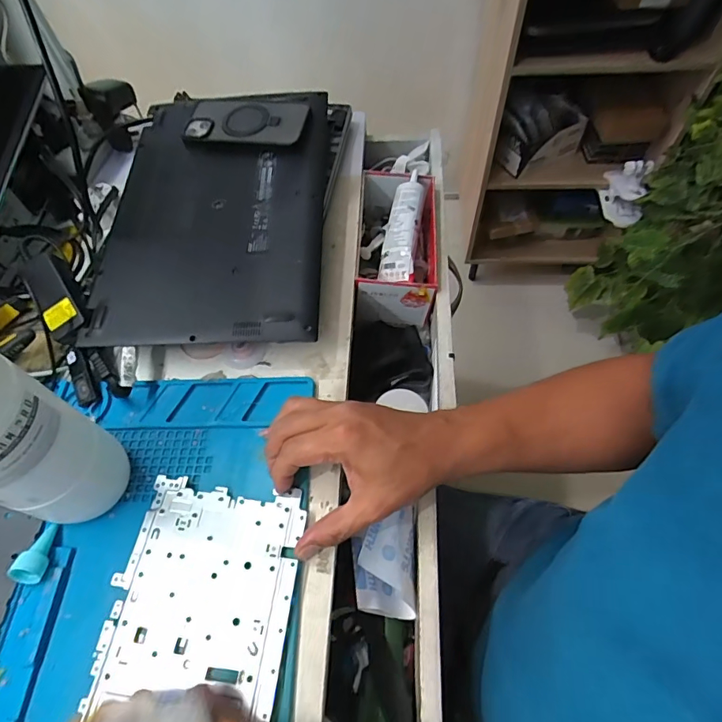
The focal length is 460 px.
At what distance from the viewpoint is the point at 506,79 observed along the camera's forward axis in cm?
88.3

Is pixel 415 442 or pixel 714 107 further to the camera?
pixel 714 107

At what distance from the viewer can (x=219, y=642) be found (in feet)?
1.075

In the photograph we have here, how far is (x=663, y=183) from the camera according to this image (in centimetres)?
92.8

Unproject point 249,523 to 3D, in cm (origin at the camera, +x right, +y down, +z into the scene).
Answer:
(-9.0, 13.1, 37.0)

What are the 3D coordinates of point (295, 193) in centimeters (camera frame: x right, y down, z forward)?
(-7.2, -18.4, 50.3)

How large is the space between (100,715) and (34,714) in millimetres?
71

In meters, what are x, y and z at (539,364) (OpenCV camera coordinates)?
(0.528, 0.011, 1.357)

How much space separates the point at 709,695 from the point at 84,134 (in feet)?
2.699

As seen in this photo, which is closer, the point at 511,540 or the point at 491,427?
the point at 491,427

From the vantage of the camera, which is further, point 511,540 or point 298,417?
point 511,540

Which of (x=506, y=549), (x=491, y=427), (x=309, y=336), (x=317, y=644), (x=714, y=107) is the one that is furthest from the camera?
(x=714, y=107)

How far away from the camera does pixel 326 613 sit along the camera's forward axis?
344 millimetres

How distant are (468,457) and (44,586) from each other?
0.343 metres

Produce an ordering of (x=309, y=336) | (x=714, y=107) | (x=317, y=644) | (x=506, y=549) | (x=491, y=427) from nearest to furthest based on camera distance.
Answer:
(x=317, y=644) < (x=491, y=427) < (x=309, y=336) < (x=506, y=549) < (x=714, y=107)

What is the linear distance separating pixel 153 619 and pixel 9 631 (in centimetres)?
10.7

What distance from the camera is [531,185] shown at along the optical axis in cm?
113.0

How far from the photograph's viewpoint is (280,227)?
0.488m

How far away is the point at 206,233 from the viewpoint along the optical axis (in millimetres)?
498

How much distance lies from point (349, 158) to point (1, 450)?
20.40 inches

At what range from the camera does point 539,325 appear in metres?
1.358

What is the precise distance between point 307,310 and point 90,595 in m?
0.291

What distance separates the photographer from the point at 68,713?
31.2 cm
